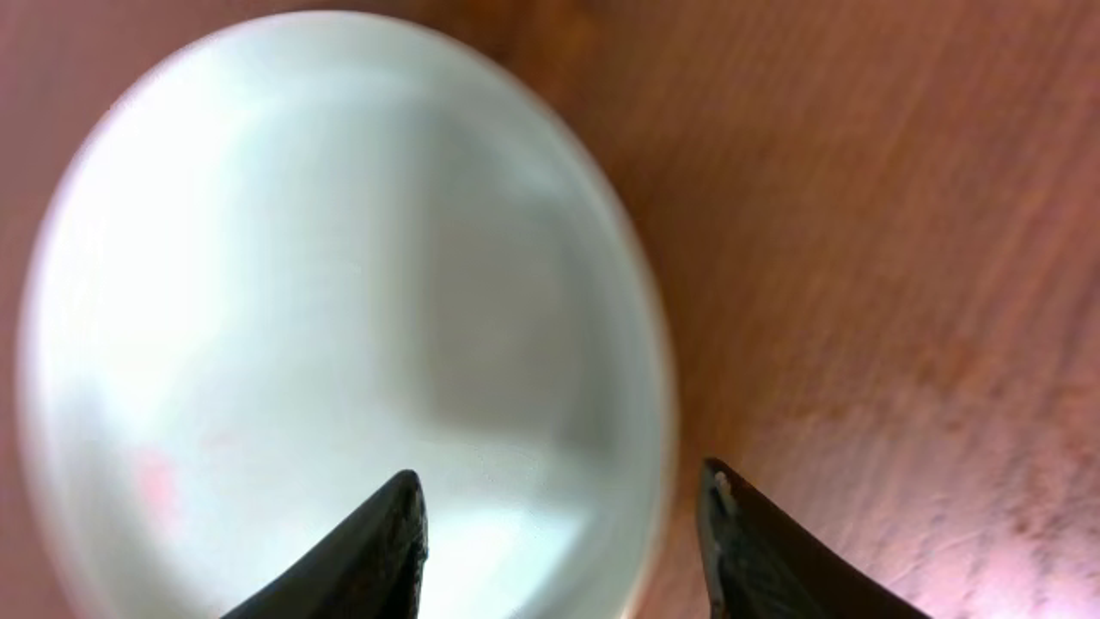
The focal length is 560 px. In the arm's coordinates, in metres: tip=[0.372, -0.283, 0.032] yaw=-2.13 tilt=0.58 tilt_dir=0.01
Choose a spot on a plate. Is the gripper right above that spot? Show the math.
Plate: pixel (337, 301)
Where the gripper would land: (600, 462)
Offset right in the picture ~ -0.074 m
Offset up in the picture ~ 0.039 m
Picture right, in the arm's axes = (cos(yaw), sin(yaw)) = (cos(-2.13), sin(-2.13)) = (-0.531, -0.848)
Picture up, in the arm's axes = (-sin(yaw), cos(yaw)) = (0.848, -0.531)
Move = offset right * picture right + offset up * picture up = -0.074 * (-0.531, -0.848) + 0.039 * (0.848, -0.531) = (0.072, 0.042) m
Goal = tip + move = (0.372, -0.283) + (0.072, 0.042) = (0.444, -0.241) m
Length of the move = sqrt(0.072**2 + 0.042**2) = 0.083 m
Lined up (within 0.02 m)? 0.083 >= 0.02, so no
